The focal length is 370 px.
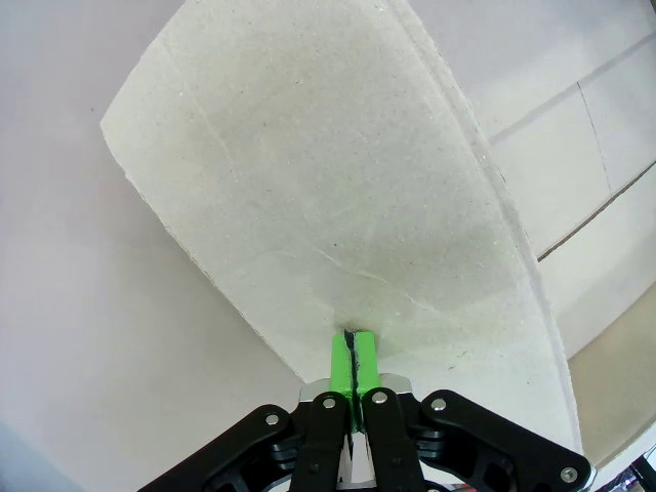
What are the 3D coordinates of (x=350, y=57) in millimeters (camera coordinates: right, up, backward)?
(6, 52, -90)

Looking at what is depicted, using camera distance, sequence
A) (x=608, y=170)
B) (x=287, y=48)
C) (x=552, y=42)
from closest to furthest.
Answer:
(x=287, y=48)
(x=552, y=42)
(x=608, y=170)

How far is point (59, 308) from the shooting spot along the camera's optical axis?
21.5cm

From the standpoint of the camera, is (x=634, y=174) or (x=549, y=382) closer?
(x=549, y=382)

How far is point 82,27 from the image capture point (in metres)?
0.148

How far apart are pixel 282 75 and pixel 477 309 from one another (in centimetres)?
10.2

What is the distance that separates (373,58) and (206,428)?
0.940ft

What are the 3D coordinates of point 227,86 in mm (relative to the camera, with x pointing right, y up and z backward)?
(-32, 52, -107)

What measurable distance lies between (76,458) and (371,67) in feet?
1.414

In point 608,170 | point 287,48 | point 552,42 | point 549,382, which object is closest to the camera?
point 287,48

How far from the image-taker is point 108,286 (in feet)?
0.695

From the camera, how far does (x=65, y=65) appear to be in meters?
0.155

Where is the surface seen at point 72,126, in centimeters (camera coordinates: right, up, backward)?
(-14.7, 7.2, -17.1)

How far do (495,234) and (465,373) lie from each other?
68 millimetres

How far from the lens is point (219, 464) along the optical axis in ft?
0.253

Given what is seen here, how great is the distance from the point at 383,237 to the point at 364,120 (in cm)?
3.9

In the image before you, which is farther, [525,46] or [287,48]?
[525,46]

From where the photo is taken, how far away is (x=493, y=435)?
0.263ft

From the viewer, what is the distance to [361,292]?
135mm

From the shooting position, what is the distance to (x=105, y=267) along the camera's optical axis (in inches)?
8.13

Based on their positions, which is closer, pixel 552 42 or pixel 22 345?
pixel 552 42

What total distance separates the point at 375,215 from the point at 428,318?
0.046m

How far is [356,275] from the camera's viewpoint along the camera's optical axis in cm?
13.2
